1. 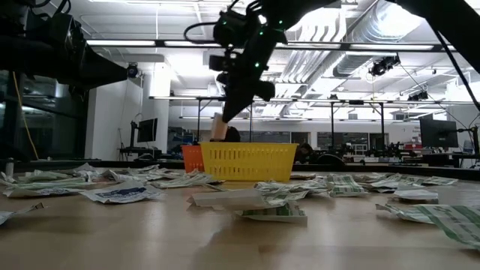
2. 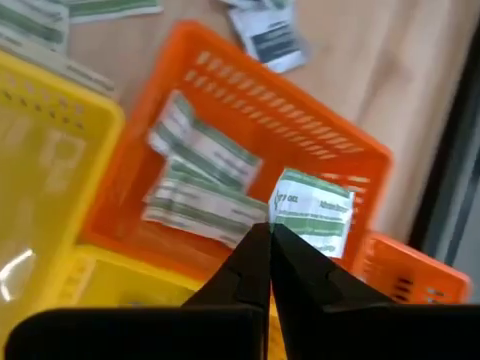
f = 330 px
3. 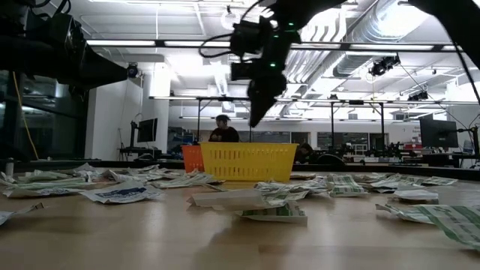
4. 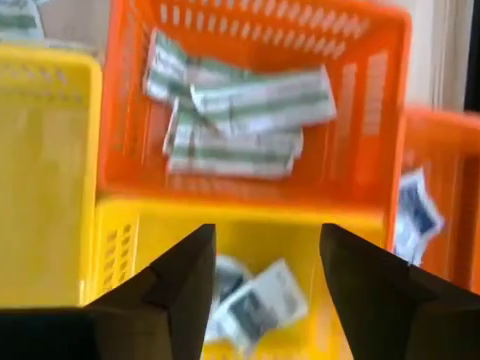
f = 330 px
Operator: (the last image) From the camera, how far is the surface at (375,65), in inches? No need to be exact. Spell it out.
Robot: seven inches
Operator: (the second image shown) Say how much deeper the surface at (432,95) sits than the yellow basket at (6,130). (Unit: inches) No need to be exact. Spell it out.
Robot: five inches
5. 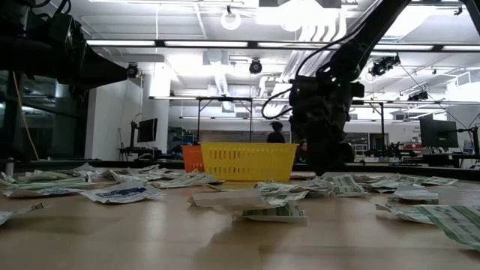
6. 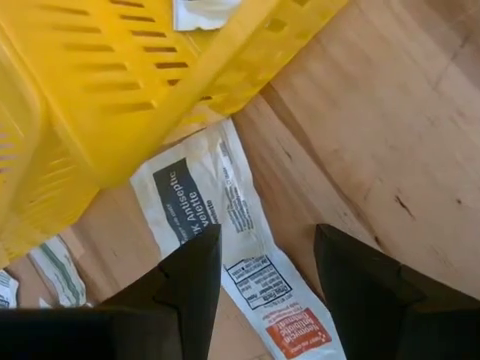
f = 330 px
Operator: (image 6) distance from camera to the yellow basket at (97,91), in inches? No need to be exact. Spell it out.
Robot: three inches
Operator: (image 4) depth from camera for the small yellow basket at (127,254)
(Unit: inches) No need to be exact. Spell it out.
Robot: eight inches
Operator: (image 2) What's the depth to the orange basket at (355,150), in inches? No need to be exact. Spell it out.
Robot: eight inches
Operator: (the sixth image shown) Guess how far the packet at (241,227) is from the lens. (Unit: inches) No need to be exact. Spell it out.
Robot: five inches
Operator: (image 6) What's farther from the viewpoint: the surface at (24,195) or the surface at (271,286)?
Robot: the surface at (271,286)
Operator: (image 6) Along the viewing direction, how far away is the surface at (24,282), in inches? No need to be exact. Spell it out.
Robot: eight inches
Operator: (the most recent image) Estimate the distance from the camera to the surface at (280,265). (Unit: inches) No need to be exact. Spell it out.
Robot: five inches
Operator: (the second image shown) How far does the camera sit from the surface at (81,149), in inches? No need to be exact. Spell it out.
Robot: seven inches
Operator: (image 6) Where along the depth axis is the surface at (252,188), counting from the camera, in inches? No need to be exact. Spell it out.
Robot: five inches
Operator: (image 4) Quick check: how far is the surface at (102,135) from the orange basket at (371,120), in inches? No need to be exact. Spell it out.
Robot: six inches
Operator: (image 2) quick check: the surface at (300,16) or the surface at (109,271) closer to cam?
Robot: the surface at (109,271)
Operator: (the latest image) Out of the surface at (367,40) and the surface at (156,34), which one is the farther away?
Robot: the surface at (156,34)
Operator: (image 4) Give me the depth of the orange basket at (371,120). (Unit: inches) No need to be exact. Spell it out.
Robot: seven inches
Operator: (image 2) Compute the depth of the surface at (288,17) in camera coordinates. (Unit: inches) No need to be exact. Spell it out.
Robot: nine inches
